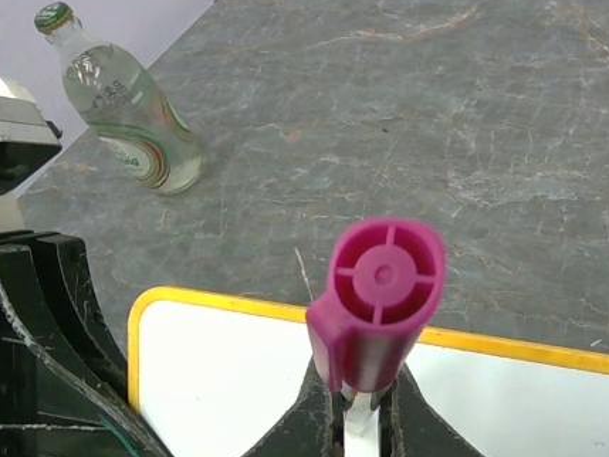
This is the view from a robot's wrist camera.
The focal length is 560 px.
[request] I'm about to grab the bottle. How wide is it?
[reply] Approx. 6.3 cm.
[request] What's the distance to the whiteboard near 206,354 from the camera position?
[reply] Approx. 23.7 cm.
